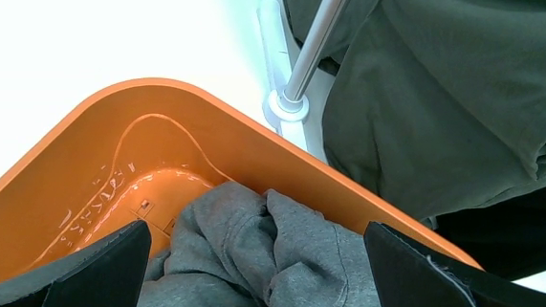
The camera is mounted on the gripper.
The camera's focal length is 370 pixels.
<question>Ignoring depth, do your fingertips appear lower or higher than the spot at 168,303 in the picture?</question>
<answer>In the picture, the fingertips appear higher than the spot at 168,303.</answer>
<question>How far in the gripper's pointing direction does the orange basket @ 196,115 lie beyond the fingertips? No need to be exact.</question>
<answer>Roughly 17 centimetres ahead of the tips.</answer>
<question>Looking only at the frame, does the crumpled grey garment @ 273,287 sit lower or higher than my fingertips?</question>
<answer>The crumpled grey garment @ 273,287 is lower in the frame.</answer>
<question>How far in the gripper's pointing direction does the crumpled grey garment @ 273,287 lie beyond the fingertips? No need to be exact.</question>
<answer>Roughly 2 centimetres ahead of the tips.</answer>
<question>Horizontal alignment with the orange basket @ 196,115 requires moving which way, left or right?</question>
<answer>Easy: left.</answer>
